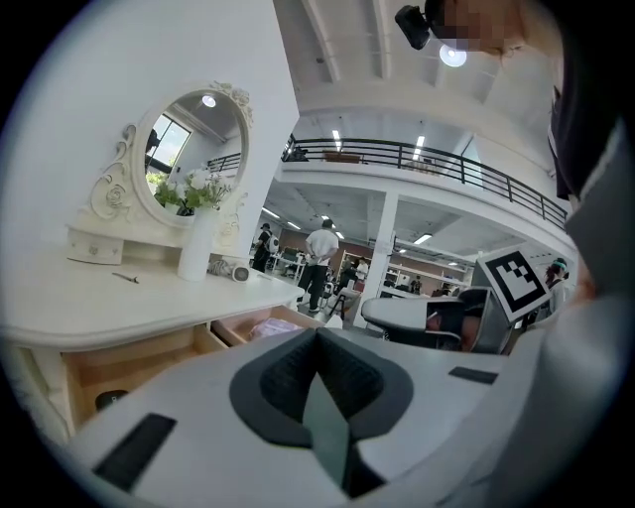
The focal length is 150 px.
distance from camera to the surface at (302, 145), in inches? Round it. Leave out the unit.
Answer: 140
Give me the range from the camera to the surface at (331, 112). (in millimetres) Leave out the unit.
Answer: 3388
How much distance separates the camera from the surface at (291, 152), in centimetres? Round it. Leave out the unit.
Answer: 345
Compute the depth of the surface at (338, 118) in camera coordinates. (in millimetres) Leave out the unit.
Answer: 3529
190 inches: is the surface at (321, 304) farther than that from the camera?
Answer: no
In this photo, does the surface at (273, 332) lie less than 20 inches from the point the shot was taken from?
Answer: yes
